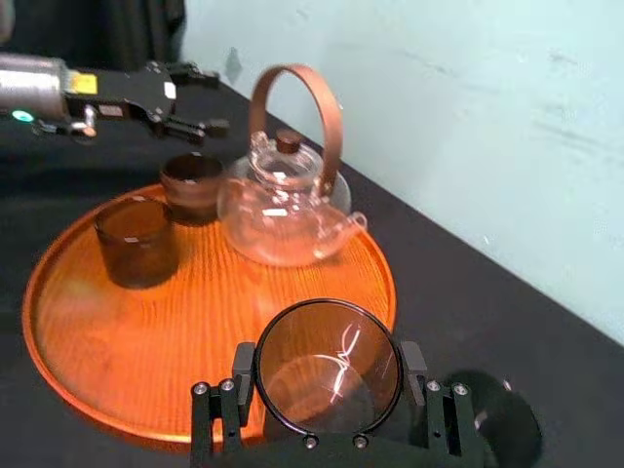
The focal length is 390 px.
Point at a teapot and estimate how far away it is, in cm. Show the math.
Position in the image: (285, 195)
Edges: (259, 80), (303, 264)
Size in the image = sqrt((303 - 259)**2 + (264 - 80)**2) = 189 px
Real size ~ 18.5 cm
Distance from the camera = focal length * real size / size in the image = 390 * 18.5 / 189 = 38.2 cm
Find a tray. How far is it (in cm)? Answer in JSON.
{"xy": [120, 351], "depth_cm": 30.4}
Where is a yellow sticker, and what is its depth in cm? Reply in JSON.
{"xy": [83, 82], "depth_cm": 37.0}
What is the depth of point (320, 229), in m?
0.369
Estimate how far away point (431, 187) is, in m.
0.510
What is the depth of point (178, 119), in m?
0.387
